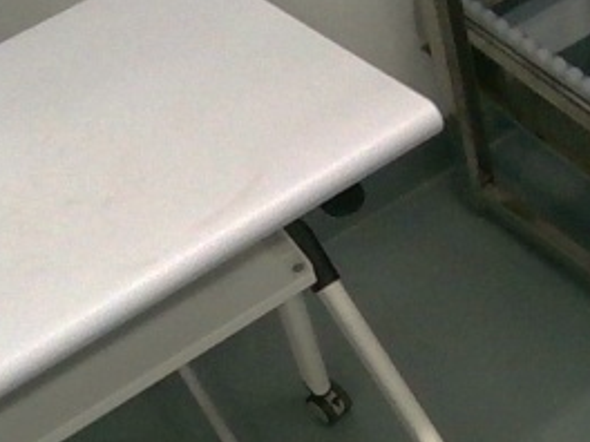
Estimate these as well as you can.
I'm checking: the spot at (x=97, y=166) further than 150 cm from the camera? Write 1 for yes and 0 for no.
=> 0
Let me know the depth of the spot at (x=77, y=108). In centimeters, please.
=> Around 80.9 cm
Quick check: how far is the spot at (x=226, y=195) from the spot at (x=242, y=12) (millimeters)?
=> Around 268 mm
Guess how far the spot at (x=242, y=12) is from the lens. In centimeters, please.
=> Around 85.5 cm
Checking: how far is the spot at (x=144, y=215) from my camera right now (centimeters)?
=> Around 66.1 cm
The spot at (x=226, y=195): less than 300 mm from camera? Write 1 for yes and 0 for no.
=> 0
